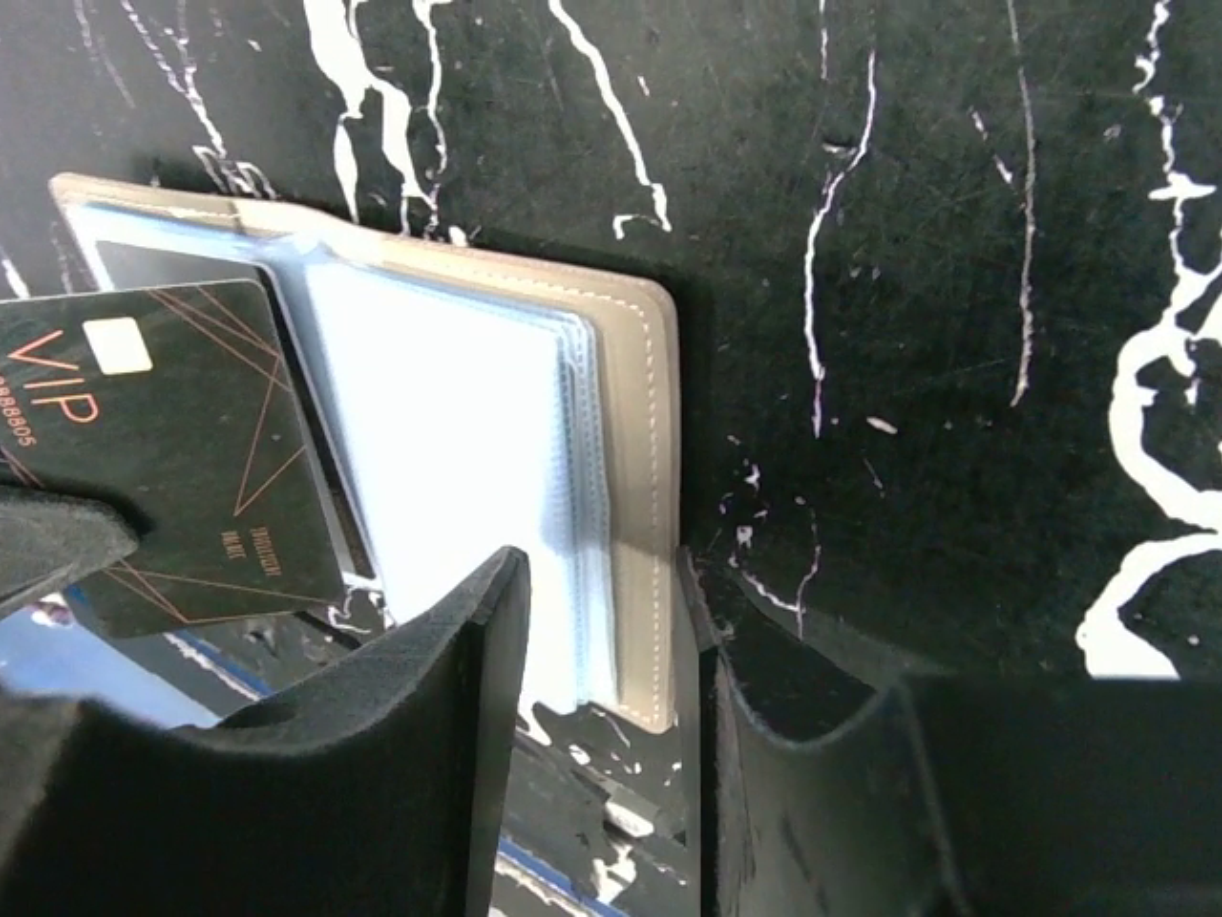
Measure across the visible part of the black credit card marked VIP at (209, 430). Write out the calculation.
Actual span: about 5.6 cm
Edges: (45, 485), (306, 399)
Span in pixels = sqrt((306 - 45)^2 + (485 - 399)^2) = 275 px
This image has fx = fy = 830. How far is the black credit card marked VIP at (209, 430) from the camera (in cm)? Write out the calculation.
Depth = focal length * actual span / span in pixels = 830 * 5.6 / 275 = 16.9 cm
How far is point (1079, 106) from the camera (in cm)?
8.9
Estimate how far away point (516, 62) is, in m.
0.122
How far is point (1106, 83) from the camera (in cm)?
8.7
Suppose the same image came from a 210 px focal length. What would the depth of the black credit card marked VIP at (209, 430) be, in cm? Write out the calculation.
Depth = focal length * actual span / span in pixels = 210 * 5.6 / 275 = 4.3 cm
